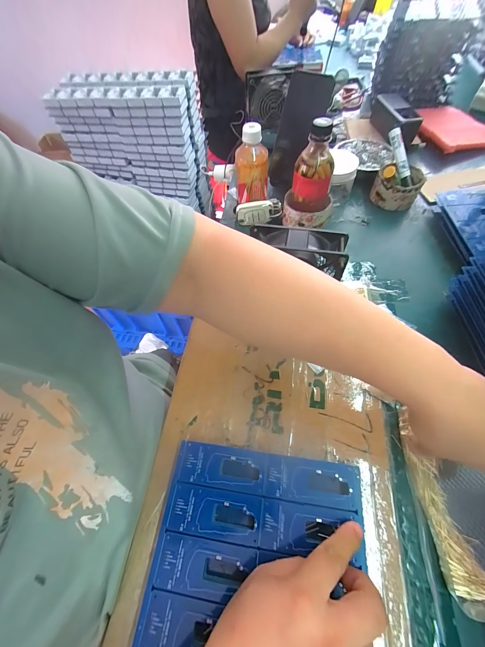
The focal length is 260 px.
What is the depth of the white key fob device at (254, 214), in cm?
48.8
